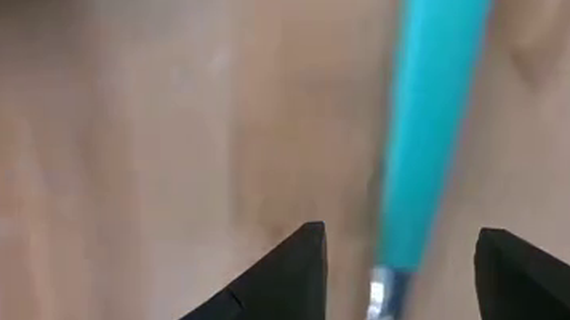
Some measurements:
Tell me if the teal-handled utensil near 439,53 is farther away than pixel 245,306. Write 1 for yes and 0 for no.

1

